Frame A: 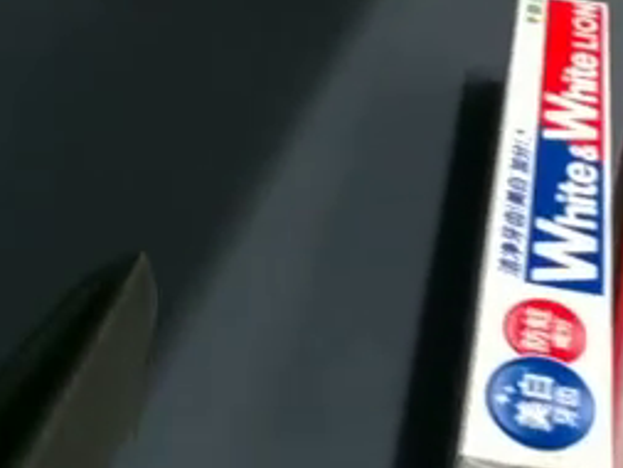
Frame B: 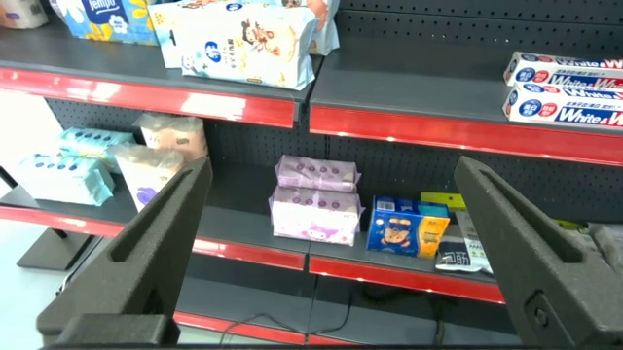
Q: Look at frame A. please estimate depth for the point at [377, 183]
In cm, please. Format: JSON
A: {"answer_cm": 30.7}
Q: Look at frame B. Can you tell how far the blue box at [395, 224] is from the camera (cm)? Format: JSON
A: {"answer_cm": 69.2}
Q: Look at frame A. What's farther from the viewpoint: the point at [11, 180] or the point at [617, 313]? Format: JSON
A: {"answer": "point at [11, 180]"}
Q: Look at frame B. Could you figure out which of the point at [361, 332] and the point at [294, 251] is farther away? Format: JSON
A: {"answer": "point at [361, 332]"}
